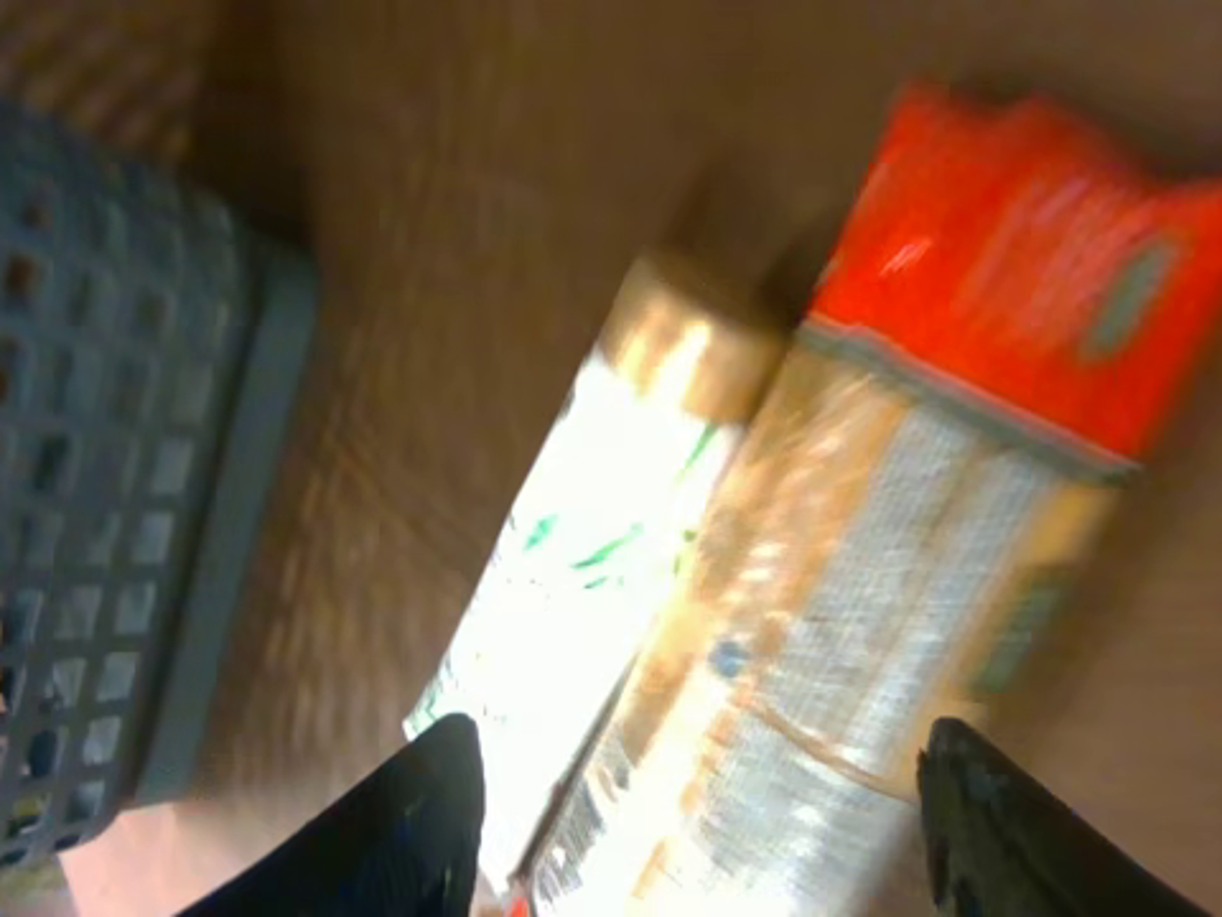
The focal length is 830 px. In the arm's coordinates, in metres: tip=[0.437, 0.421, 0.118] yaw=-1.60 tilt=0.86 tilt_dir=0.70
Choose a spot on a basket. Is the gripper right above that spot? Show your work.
Basket: at (44, 459)
Going straight down, the gripper lands at: (1010, 684)
Error right in the image ≈ -0.366 m
Error up in the image ≈ 0.075 m
Image right, in the arm's axes = (cos(yaw), sin(yaw)) = (cos(-1.60), sin(-1.60)) = (-0.029, -1.000)
Image up, in the arm's axes = (-sin(yaw), cos(yaw)) = (1.000, -0.029)
Move = error right * image right + error up * image up = -0.366 * (-0.029, -1.000) + 0.075 * (1.000, -0.029) = (0.086, 0.364) m
New position = tip + move = (0.437, 0.421) + (0.086, 0.364) = (0.523, 0.785) m
Length of the move = sqrt(0.086^2 + 0.364^2) = 0.374 m
Lined up (within 0.02 m)? 0.374 >= 0.02, so no
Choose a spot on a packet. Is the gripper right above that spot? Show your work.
Packet: at (910, 587)
Going straight down, the gripper lands at: (1010, 684)
Error right in the image ≈ -0.012 m
Error up in the image ≈ 0.022 m
Image right, in the arm's axes = (cos(yaw), sin(yaw)) = (cos(-1.60), sin(-1.60)) = (-0.029, -1.000)
Image up, in the arm's axes = (-sin(yaw), cos(yaw)) = (1.000, -0.029)
Move = error right * image right + error up * image up = -0.012 * (-0.029, -1.000) + 0.022 * (1.000, -0.029) = (0.022, 0.011) m
New position = tip + move = (0.437, 0.421) + (0.022, 0.011) = (0.459, 0.432) m
Length of the move = sqrt(0.022^2 + 0.011^2) = 0.025 m
Lined up (within 0.02 m)? 0.025 >= 0.02, so no
